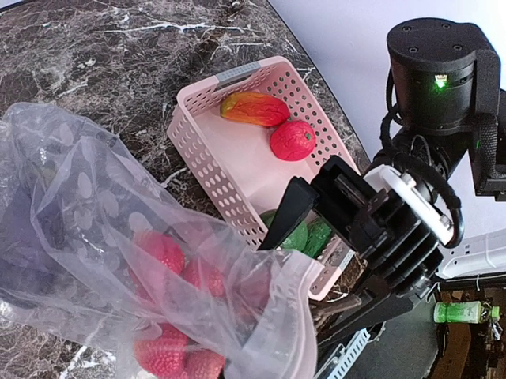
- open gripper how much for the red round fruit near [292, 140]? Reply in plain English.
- The real-world width of the red round fruit near [292, 140] is close to 7.0 centimeters.
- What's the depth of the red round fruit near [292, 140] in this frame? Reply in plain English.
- The z-distance from the camera to the red round fruit near [292, 140] is 38.5 centimeters.
